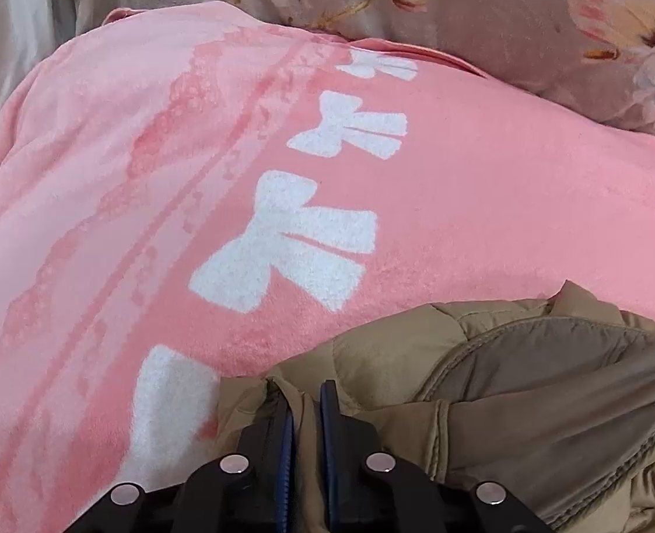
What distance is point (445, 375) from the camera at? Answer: 139 mm
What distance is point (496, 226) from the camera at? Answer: 237 mm
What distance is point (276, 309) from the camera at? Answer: 180 mm
